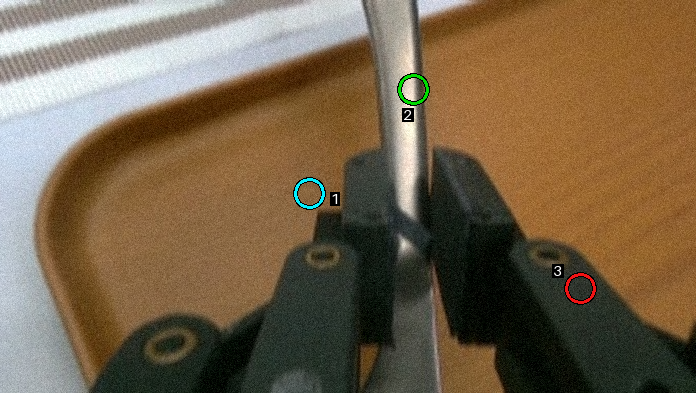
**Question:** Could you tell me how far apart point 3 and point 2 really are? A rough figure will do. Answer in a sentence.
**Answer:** The distance is about 6 cm.

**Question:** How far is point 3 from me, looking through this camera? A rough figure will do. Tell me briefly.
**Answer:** Close to 7 cm.

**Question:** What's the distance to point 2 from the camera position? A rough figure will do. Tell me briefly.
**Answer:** Around 11 cm.

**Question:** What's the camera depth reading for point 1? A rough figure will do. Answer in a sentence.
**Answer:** The depth is 14 cm.

